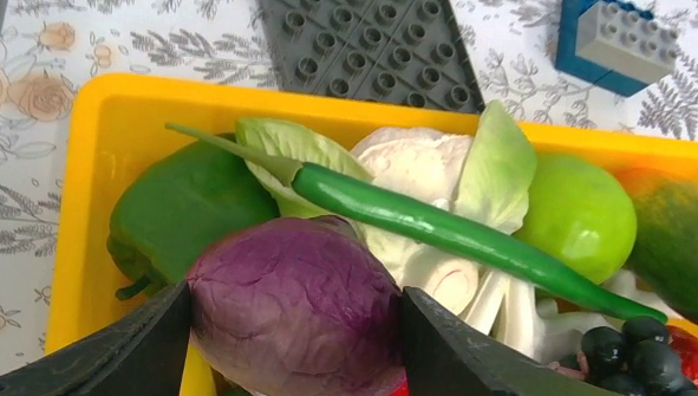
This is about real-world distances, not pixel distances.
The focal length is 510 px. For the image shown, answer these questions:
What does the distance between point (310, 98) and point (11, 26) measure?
181 millimetres

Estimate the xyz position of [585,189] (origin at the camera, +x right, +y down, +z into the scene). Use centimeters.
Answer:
(11.7, -0.4, 26.6)

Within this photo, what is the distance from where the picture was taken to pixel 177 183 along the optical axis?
0.215m

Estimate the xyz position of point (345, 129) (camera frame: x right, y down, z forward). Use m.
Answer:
(-0.002, -0.033, 0.251)

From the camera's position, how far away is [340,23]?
32.9 centimetres

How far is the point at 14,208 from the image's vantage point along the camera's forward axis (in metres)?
0.248

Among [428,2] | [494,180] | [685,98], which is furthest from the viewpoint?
[685,98]

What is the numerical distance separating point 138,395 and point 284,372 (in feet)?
0.132

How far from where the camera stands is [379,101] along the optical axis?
1.058ft

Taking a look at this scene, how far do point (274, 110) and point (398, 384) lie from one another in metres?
0.143

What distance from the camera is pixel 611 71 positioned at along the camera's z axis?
15.07 inches

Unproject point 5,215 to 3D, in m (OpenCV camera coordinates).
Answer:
(-0.178, 0.009, 0.246)

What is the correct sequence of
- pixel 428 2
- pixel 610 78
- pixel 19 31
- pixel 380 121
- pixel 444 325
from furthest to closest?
pixel 610 78 > pixel 428 2 > pixel 19 31 > pixel 380 121 > pixel 444 325

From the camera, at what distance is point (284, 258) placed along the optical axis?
0.133 metres

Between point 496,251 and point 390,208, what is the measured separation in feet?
0.167

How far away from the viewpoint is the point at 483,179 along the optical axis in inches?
8.97

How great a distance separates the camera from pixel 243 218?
0.218 metres

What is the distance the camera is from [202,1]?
0.317 meters

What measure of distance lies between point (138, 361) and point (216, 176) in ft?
0.444

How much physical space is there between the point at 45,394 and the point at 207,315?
0.068 meters

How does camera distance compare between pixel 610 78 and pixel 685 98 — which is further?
pixel 685 98

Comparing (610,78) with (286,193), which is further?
(610,78)
